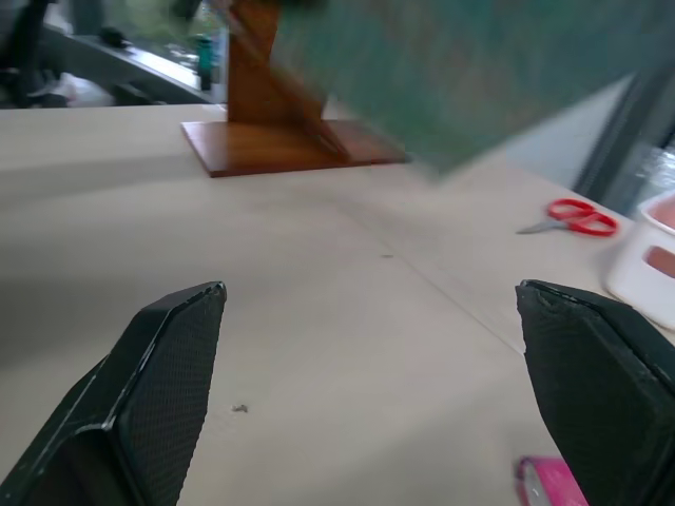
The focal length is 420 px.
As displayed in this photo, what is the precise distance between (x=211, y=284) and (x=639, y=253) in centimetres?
39.1

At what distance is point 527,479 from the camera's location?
0.218m

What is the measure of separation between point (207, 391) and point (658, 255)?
39.1 cm

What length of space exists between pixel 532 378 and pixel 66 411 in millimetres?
89

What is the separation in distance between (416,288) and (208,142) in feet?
1.087

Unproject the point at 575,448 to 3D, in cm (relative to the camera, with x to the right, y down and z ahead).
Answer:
(4.4, 3.6, 7.4)

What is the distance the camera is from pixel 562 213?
0.503 metres

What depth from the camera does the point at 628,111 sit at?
683 mm

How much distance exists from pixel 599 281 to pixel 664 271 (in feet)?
0.200

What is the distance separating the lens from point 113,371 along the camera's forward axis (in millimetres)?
62

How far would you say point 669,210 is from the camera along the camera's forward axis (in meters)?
0.364

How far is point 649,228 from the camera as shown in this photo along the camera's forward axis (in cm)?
34.6

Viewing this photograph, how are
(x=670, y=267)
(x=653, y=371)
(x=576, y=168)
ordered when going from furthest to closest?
(x=576, y=168)
(x=670, y=267)
(x=653, y=371)

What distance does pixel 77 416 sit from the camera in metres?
0.057

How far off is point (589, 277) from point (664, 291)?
65 millimetres

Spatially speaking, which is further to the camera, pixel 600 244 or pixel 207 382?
pixel 600 244

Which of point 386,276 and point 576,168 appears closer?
point 386,276

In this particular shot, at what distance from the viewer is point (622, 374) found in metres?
0.063

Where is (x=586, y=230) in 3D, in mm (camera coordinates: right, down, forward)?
(291, -24, 467)

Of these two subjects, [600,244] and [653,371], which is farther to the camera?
[600,244]

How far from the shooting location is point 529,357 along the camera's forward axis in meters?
0.093

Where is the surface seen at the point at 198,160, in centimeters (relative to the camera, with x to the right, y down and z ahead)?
(-15.8, -10.8, 49.4)

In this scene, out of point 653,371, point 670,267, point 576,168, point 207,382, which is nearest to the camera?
point 653,371
